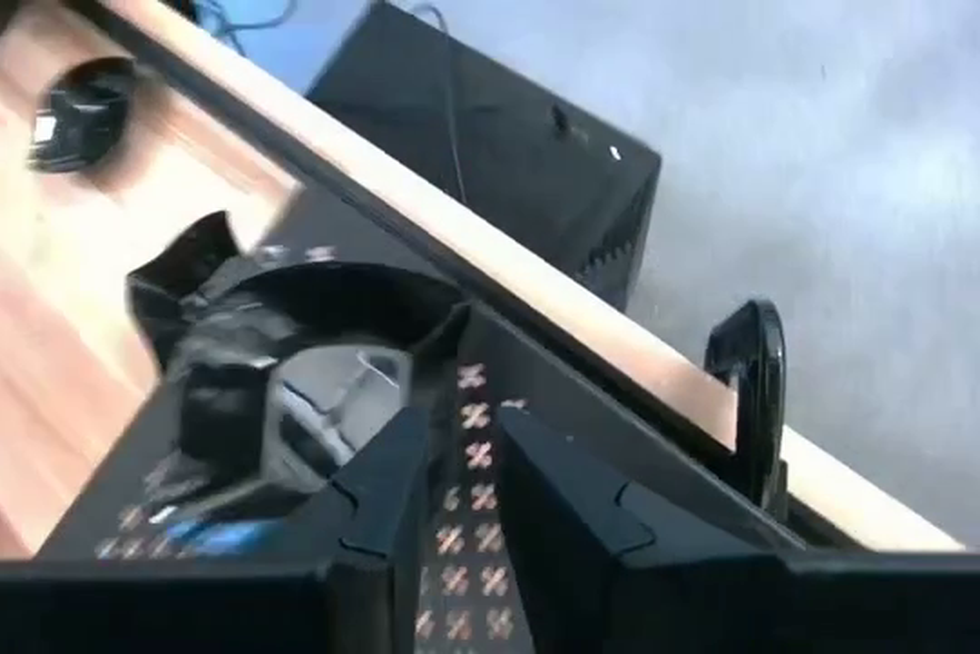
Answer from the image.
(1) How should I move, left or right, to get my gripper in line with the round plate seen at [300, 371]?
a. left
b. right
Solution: a. left
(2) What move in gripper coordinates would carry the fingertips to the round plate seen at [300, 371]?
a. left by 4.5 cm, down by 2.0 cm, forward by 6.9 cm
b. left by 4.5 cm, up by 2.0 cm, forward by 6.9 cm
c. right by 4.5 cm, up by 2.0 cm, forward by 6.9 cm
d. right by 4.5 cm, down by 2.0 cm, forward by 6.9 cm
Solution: a. left by 4.5 cm, down by 2.0 cm, forward by 6.9 cm
